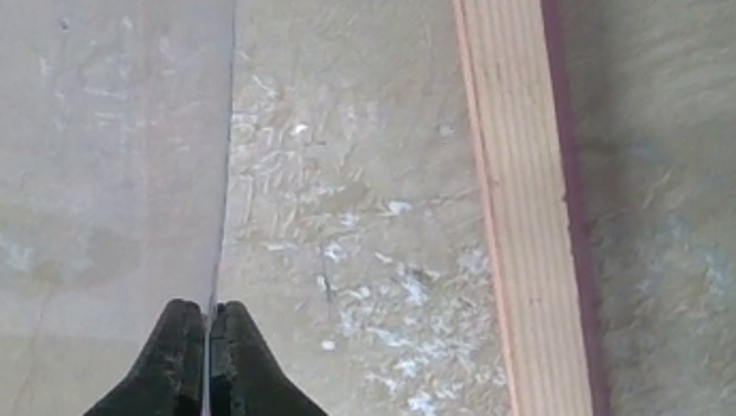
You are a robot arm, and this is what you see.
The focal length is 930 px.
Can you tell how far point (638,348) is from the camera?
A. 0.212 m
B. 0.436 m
A.
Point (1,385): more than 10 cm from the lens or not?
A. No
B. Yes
B.
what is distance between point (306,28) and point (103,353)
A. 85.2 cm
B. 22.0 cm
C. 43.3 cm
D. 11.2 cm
D.
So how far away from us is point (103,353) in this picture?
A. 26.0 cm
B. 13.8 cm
A.
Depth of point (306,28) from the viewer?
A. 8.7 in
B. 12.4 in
A.
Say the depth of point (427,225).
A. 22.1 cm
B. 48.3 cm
A.
